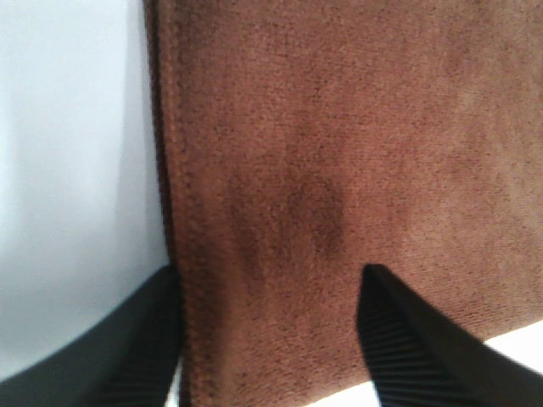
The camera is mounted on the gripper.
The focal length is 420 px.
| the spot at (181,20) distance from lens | 11.3cm |
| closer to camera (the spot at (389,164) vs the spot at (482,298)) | the spot at (389,164) |
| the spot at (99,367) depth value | 7.1cm |
